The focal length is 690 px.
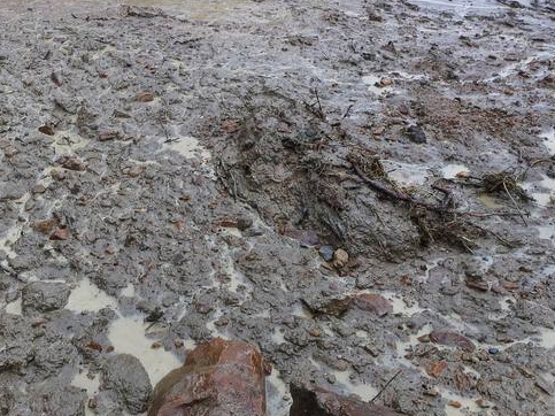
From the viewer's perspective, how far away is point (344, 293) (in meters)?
2.48

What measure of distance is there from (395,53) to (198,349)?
2.75 meters

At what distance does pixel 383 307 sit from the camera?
2445mm

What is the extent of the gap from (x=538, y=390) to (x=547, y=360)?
0.14 meters

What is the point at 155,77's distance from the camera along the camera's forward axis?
374 cm

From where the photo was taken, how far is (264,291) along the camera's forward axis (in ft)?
8.08

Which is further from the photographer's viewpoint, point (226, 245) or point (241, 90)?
point (241, 90)

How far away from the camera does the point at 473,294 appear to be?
2538mm

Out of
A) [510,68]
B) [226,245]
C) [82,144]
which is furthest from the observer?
[510,68]

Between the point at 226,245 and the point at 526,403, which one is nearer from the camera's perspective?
the point at 526,403

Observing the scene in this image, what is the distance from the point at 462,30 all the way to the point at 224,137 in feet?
7.72

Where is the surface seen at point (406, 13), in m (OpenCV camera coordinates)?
(0.88, -1.41, 5.09)

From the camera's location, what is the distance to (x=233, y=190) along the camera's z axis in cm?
292

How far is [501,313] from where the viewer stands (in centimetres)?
247

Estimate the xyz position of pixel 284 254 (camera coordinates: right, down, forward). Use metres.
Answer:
(0.01, 0.16, 2.62)

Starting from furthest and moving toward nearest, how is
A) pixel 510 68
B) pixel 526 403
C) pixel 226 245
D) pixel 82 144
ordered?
pixel 510 68, pixel 82 144, pixel 226 245, pixel 526 403

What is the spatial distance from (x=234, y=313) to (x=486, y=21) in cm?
357

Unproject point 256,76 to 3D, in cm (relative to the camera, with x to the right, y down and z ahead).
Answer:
(-14, -74, 383)

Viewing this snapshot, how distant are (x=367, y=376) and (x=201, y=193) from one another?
1.05 meters

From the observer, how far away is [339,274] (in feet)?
8.44

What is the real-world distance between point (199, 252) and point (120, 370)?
0.60m

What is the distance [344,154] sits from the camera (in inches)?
121

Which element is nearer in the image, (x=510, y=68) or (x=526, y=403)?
(x=526, y=403)
